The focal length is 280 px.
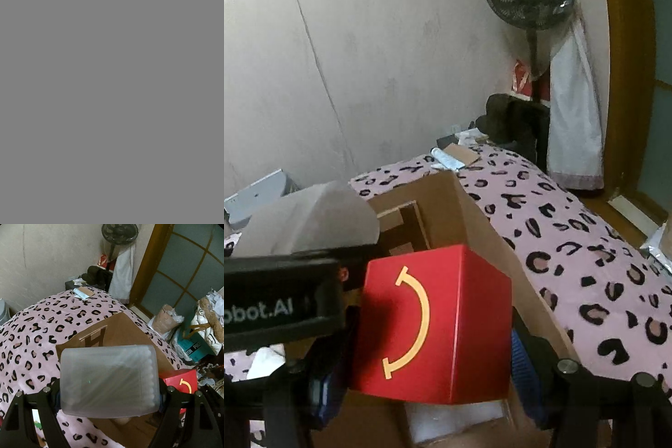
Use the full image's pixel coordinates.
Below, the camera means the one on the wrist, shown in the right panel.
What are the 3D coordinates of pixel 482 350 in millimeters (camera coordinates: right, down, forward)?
(12, 41, 85)

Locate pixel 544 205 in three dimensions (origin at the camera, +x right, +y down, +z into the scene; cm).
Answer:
(15.9, -3.1, 44.8)

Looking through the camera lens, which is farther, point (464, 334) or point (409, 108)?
point (409, 108)

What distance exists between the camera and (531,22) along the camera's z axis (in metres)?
0.854

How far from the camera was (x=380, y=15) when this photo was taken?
879mm

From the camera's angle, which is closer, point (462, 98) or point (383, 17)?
point (383, 17)

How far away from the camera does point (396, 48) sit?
988 millimetres

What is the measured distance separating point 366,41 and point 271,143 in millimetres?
582

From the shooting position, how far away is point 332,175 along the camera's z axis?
1.195 m

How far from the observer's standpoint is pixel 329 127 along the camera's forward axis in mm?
1069

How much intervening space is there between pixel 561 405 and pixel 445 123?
4.345ft

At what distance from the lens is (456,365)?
0.242 ft

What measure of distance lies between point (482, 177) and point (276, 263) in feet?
1.642

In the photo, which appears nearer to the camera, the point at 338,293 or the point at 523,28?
the point at 338,293

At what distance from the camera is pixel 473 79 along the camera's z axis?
47.01 inches

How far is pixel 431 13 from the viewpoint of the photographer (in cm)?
94.2

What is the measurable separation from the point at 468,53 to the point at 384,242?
1.175 metres
